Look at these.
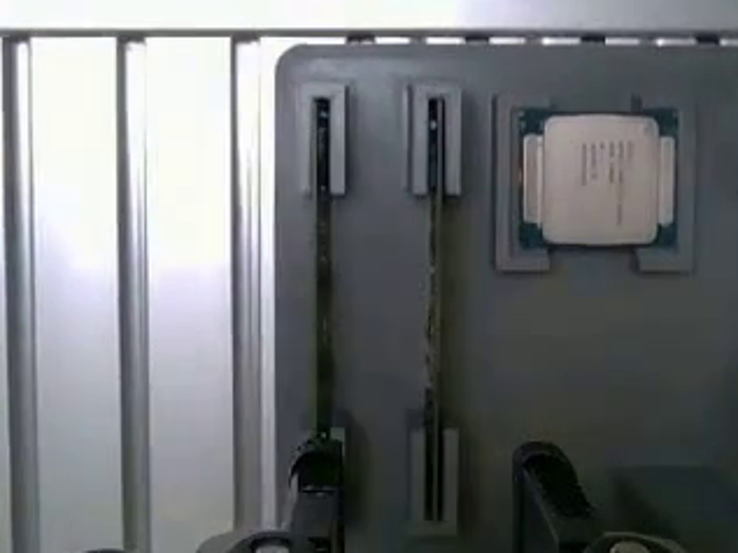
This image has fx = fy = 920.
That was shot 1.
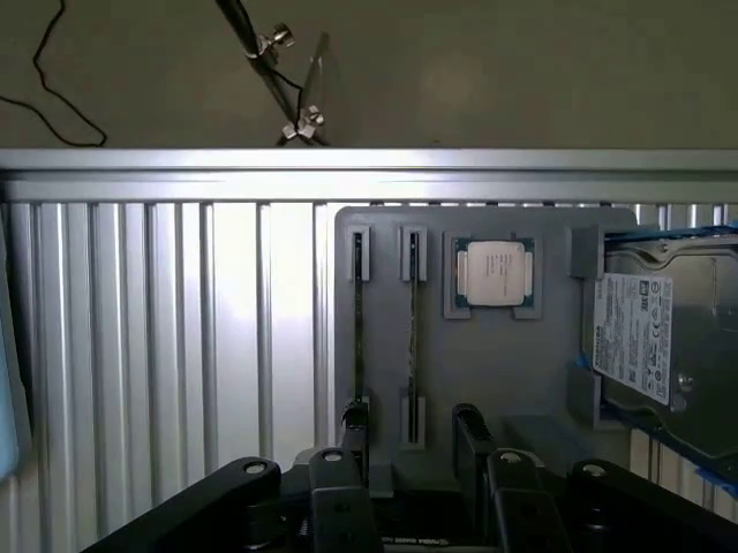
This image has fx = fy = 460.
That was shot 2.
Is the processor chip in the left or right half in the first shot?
right
